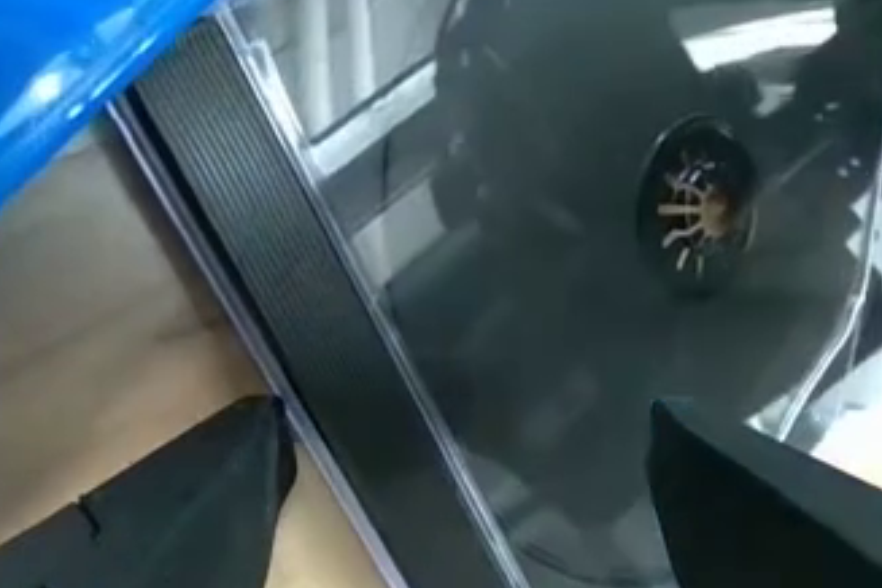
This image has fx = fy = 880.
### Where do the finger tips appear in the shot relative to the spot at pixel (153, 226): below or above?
Below.

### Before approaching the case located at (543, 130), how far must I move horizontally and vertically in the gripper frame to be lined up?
Right by 11mm / up by 33mm.

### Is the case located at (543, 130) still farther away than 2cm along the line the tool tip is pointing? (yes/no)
Yes.

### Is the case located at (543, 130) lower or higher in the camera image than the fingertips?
Higher.

